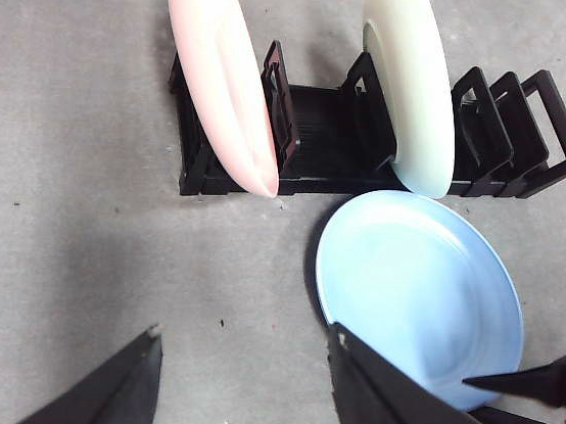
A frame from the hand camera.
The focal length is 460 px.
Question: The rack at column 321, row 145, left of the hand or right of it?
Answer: right

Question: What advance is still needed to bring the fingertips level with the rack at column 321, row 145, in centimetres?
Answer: ~35.1 centimetres

